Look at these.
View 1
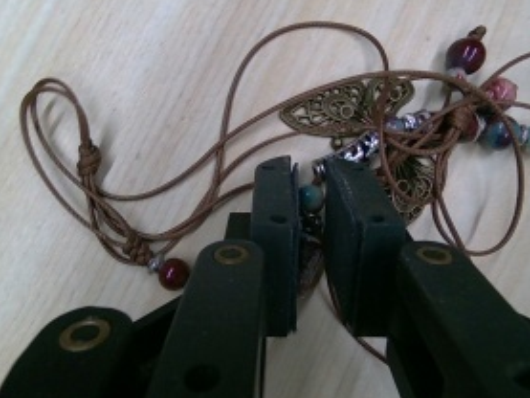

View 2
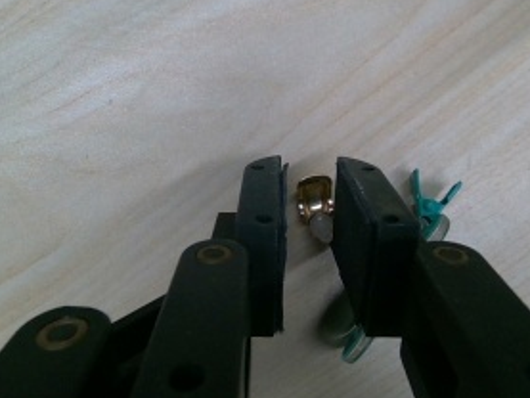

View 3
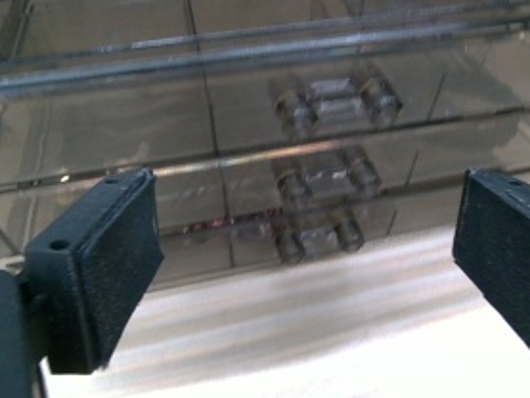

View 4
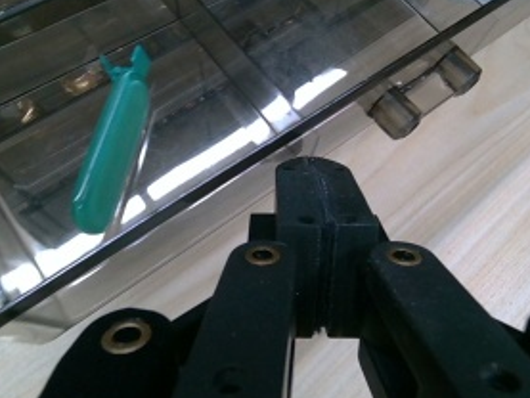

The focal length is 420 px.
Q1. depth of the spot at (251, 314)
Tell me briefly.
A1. Its depth is about 6.3cm.

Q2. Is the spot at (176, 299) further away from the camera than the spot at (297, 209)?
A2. Yes.

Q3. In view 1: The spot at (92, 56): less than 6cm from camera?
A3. No.

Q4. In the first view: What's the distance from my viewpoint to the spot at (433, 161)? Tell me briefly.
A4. Roughly 11.1cm.

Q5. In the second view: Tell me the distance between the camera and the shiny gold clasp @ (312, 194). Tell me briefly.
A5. Depth: 10.7cm.

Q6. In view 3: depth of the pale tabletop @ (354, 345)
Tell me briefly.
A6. About 16.3cm from the camera.

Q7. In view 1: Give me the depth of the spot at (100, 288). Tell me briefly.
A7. Looks like 10.8cm.

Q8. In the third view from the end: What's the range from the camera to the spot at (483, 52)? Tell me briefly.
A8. About 11.2cm from the camera.

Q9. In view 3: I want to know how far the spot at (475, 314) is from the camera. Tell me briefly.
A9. Close to 17.0cm.

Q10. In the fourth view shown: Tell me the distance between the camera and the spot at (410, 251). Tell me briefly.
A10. 7.8cm from the camera.

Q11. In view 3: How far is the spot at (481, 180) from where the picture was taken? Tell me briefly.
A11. The camera is 9.2cm from the spot at (481, 180).

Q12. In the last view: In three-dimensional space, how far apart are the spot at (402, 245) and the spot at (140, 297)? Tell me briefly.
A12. Straight line: 12.4cm.

